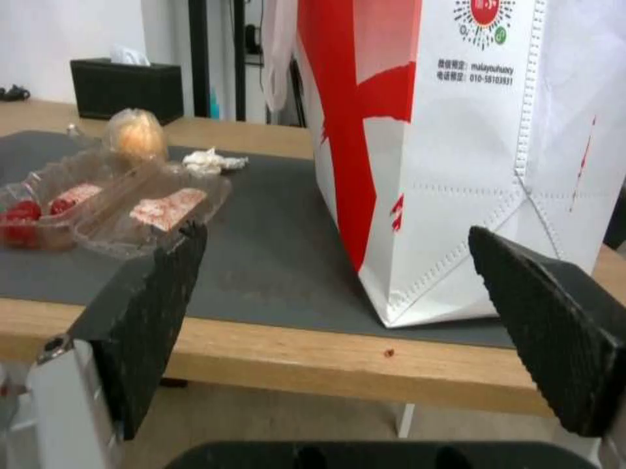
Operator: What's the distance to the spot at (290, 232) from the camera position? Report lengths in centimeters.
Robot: 40.1 cm
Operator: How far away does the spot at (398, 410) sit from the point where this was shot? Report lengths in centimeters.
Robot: 120.9 cm
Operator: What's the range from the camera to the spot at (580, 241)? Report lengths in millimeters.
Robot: 286 mm
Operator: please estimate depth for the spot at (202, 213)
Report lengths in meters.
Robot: 0.417 m
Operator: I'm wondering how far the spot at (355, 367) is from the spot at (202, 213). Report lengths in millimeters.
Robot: 266 mm
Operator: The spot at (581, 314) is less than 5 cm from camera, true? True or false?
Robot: False
